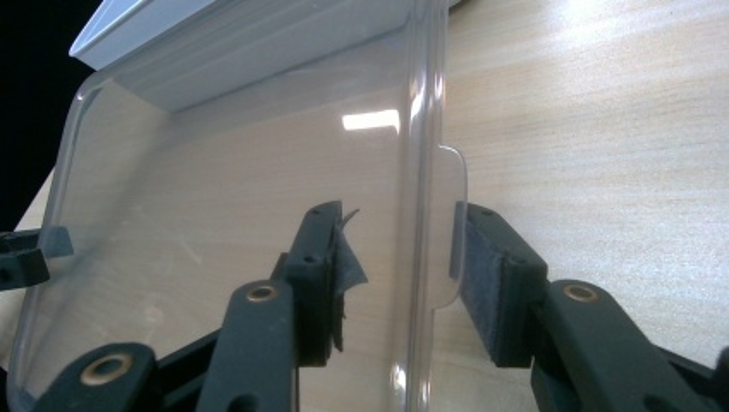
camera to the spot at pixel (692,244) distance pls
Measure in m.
roughly 0.10m
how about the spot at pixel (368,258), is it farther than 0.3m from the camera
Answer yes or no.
no
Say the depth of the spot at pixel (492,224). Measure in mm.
roughly 82mm
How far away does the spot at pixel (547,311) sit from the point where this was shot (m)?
roughly 0.07m
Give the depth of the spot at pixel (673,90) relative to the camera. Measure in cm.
roughly 12cm
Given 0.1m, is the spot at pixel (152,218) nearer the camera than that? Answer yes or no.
no
